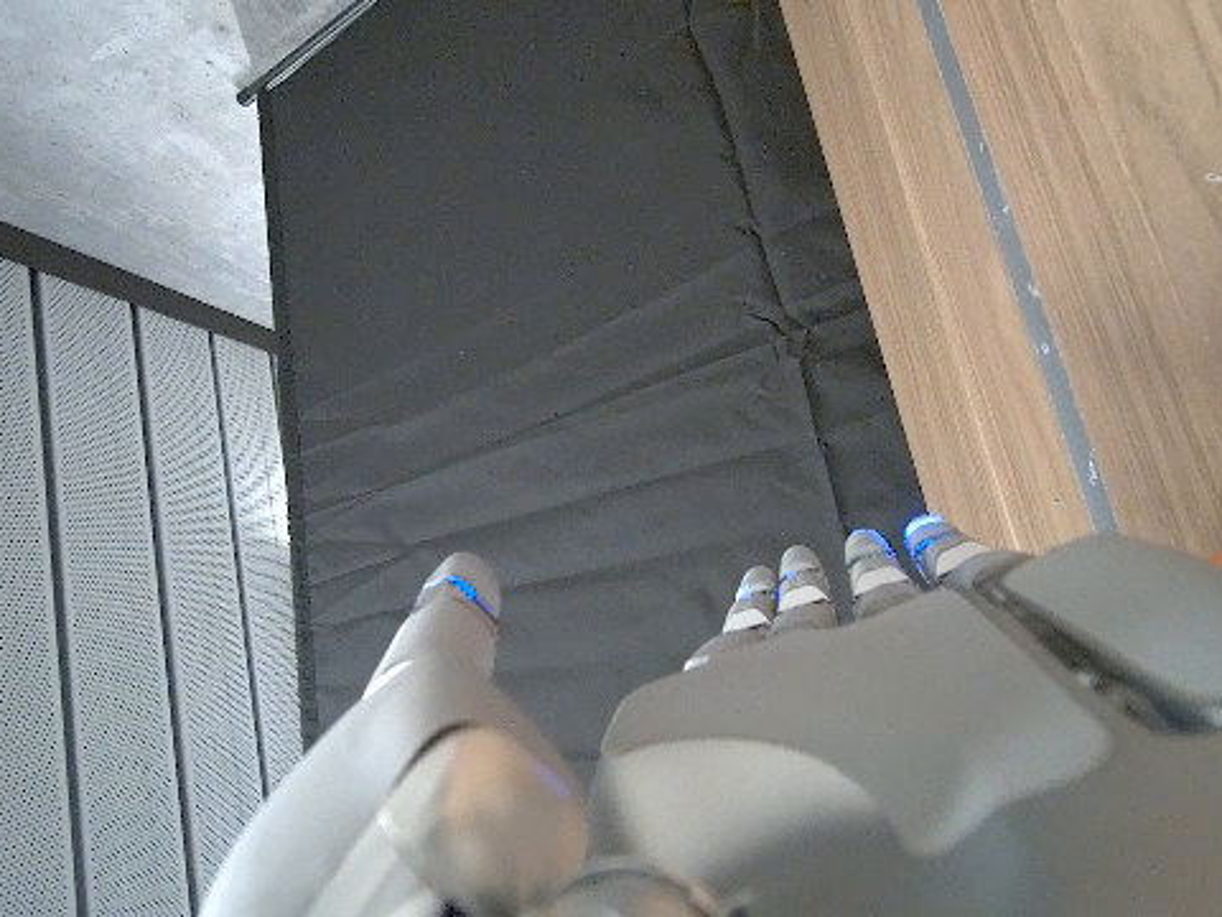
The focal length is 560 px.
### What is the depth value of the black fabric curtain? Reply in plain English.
From the viewpoint of this photo, the black fabric curtain is 73.2 cm away.

